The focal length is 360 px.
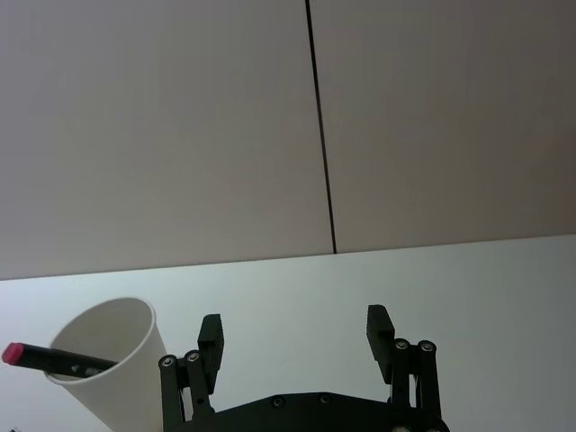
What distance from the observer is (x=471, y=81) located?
1.314 feet

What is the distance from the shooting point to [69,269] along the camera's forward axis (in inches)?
23.51

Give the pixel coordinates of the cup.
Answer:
(108, 359)

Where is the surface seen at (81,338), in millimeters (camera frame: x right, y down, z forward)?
(-187, 112, 321)

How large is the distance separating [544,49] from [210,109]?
379 millimetres

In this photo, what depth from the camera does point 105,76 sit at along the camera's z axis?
0.421 m

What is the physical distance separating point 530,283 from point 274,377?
34.2 centimetres

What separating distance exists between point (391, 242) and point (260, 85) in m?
0.291

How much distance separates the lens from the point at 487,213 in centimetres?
49.3

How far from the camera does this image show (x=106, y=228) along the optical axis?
0.546 metres

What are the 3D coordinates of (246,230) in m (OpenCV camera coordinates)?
(-0.060, 0.022, 0.533)

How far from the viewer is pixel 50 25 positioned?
1.293 feet

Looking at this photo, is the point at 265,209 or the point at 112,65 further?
the point at 265,209

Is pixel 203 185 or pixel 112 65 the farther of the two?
pixel 203 185

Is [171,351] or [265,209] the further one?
[265,209]

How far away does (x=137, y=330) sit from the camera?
1.126ft

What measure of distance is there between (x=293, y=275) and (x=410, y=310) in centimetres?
16.8

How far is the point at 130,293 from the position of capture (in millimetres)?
545
